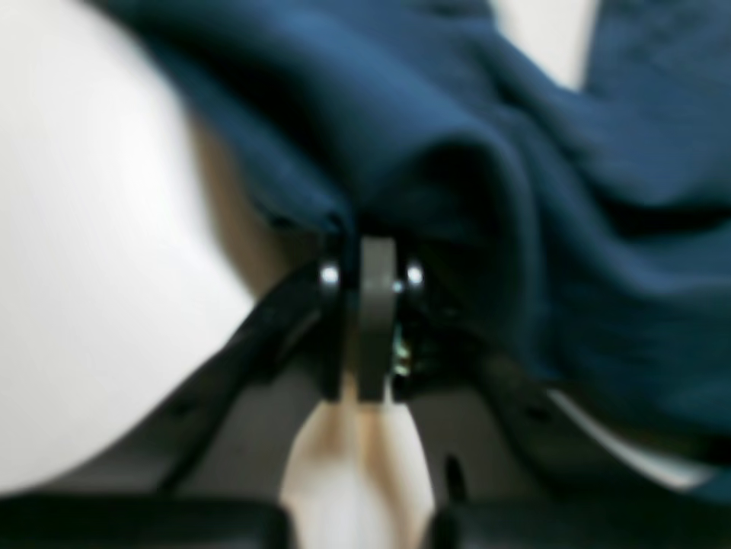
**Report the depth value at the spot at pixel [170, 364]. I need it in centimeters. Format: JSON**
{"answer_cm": 13.7}

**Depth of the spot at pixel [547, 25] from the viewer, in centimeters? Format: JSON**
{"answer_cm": 20.2}

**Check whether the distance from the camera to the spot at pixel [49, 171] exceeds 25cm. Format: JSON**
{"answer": false}

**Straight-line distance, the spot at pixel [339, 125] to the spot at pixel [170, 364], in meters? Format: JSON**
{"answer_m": 0.095}

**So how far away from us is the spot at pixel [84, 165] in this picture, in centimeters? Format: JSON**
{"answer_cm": 14.6}

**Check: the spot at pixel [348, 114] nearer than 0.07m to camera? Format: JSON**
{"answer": false}

